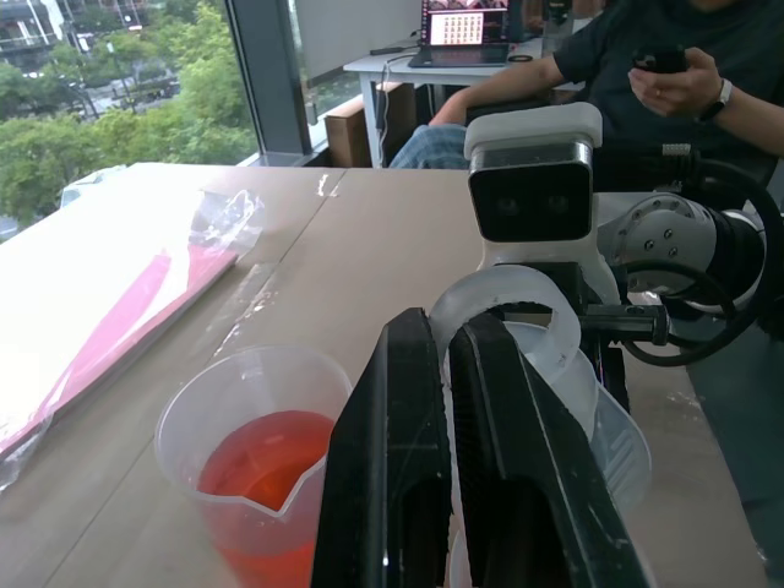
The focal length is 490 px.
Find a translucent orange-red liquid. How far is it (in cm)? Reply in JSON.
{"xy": [260, 462], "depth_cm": 26.2}
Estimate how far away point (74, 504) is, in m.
0.29
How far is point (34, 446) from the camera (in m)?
0.33
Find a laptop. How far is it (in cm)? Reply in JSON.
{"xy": [463, 31], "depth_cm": 129.2}
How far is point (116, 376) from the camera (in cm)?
38.0
